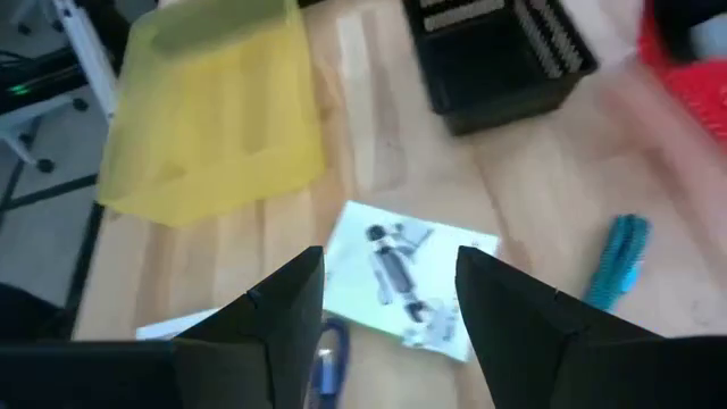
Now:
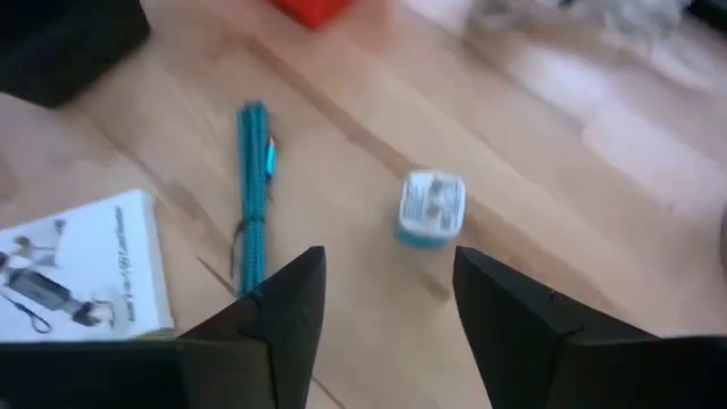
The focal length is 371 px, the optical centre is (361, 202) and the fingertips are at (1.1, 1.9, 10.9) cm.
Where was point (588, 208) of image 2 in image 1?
out of view
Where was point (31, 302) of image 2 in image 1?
[386, 276]
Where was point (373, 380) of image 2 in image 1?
out of view
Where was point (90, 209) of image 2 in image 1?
[453, 231]
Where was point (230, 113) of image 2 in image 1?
[601, 206]
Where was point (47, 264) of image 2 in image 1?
[405, 254]
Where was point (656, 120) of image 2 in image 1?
out of view
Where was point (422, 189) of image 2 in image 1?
out of view
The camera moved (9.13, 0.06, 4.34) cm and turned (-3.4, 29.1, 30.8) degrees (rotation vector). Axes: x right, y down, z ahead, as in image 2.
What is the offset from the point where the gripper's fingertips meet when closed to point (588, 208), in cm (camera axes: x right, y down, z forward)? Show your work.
Same point in image 1: out of view, so can't triangulate
Depth ≈ 24.8 cm
Right of the camera ≈ 15.4 cm
Down from the camera ≈ 0.4 cm
Offset = (right, down, depth) - fingertips = (15.4, 0.4, 24.8) - (1.1, 1.9, 10.9) = (14.3, -1.5, 13.9) cm
Between the fingers? no
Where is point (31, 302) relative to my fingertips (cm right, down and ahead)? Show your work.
Same point in image 1: (386, 276)
Lens distortion: small
Corrected for the turn = (386, 276) rotated by (3.4, -29.1, -30.8) degrees = (230, 286)
Parallax in x = 230 - 31 = 199 px
Pixels from centre = 230 - 361 = -131 px
Depth = (focal length * move right - pixels from centre * move ahead) / parallax = (371 * 9.13 - (-131) * 4.34) / 199 = (3387.23 - (-568.54)) / 199 = 3955.77 / 199 = 19.9 cm
Right of the camera ≈ -17.9 cm
Down from the camera ≈ 5.5 cm
Offset = (right, down, depth) - fingertips = (-17.9, 5.5, 19.9) - (1.1, 1.9, 10.9) = (-19.0, 3.6, 9.0) cm
Between the fingers? no
